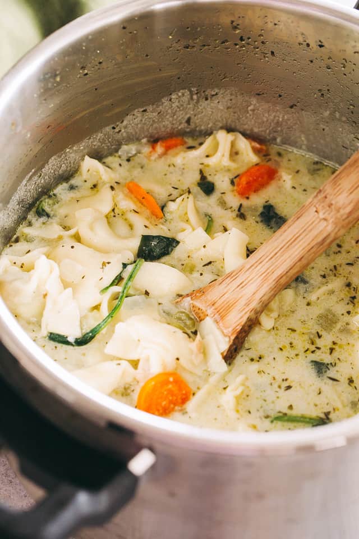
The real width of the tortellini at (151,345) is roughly 1 inch.
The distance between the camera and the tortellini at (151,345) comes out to 17 inches.
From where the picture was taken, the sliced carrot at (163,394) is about 17 inches away.
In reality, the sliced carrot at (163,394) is 1 inch wide.
